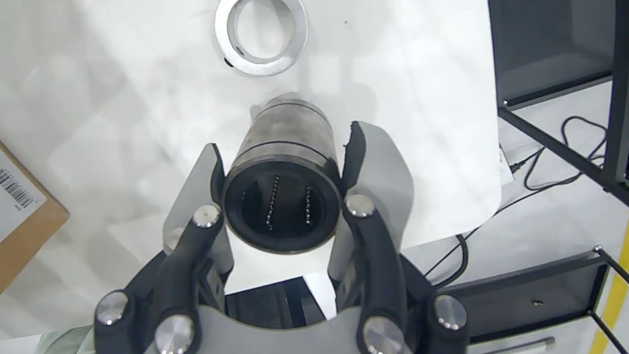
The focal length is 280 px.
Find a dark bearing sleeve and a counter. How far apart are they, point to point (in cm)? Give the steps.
Dark bearing sleeve: pixel (284, 200), depth ≈ 11.5 cm
Counter: pixel (104, 26), depth ≈ 16.1 cm
Gap in the image plane ≈ 14.2 cm
Depth gap = 16.1 - 11.5 = 4.6 cm
Total distance = √(gap in the image plane² + depth gap²) = √(14.2² + 4.6²) = 14.9 cm
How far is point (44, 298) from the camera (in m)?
0.303
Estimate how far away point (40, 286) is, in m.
0.291
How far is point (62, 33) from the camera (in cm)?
16.3
